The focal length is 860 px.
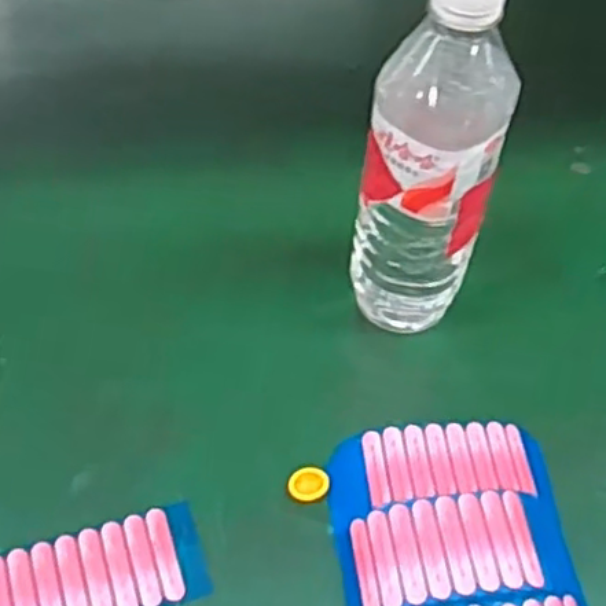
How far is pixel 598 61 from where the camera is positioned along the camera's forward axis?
1.254 m

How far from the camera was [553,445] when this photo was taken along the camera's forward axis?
49.5cm

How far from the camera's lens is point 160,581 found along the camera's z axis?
0.428 meters

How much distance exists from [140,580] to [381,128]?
257mm

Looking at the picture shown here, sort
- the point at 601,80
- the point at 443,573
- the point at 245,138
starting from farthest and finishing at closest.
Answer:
the point at 601,80
the point at 245,138
the point at 443,573

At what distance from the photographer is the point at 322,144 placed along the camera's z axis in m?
0.654

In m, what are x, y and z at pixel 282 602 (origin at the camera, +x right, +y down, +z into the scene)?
(-0.010, 0.154, 0.430)

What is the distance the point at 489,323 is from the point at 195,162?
0.254 m

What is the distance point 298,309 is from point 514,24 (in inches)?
32.74

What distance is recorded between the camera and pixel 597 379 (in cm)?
52.2

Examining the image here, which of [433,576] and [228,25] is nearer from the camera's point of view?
[433,576]

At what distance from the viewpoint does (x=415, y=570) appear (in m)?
0.405

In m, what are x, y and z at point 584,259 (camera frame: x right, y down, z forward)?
(0.193, -0.030, 0.583)

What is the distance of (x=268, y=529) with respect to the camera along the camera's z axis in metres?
0.457

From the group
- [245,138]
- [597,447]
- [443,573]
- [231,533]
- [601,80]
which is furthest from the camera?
[601,80]

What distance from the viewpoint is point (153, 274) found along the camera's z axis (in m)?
0.574

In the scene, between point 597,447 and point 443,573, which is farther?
point 597,447

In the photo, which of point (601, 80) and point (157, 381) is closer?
point (157, 381)

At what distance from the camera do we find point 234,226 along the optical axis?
61.8 centimetres

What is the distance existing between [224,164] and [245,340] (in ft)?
0.536

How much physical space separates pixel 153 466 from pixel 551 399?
240 millimetres

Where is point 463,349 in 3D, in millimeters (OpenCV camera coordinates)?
(101, 30, 533)

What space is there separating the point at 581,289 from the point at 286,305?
0.195m
